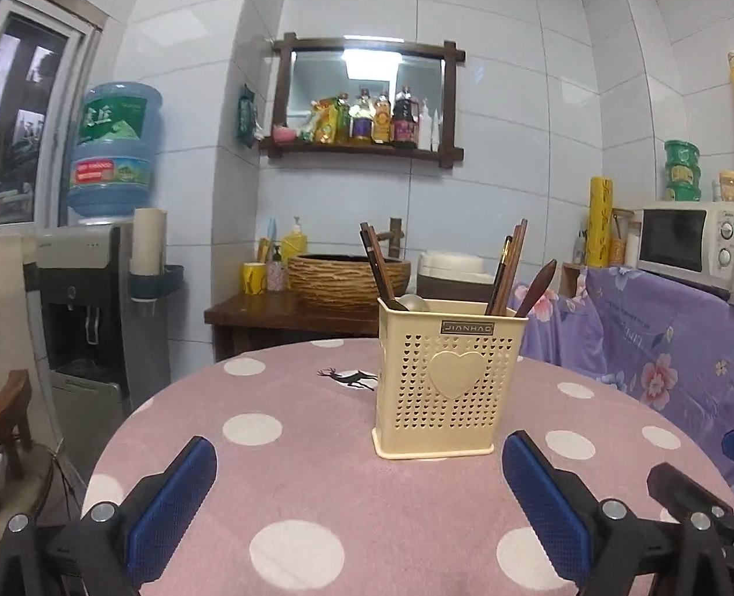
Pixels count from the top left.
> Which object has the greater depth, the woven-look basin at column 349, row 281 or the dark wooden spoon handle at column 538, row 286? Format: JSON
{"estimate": "woven-look basin"}
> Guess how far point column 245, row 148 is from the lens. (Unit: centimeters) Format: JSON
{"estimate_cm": 113.4}
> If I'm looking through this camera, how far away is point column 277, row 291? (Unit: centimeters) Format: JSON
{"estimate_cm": 126.6}
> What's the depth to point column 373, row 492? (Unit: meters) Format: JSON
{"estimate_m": 0.282}
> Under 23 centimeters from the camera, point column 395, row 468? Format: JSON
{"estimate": false}
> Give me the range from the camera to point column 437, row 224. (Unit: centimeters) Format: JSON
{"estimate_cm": 135.9}
